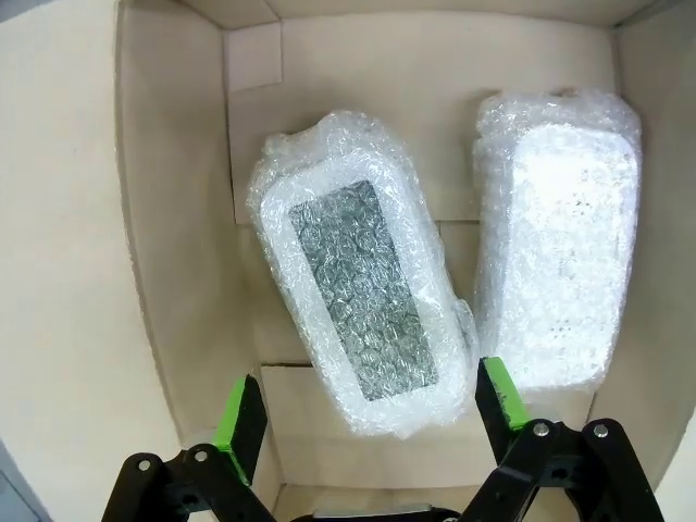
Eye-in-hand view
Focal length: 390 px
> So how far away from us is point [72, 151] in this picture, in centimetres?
12.3 cm
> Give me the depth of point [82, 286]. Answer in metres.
0.138 m
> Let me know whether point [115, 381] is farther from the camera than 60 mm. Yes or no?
yes
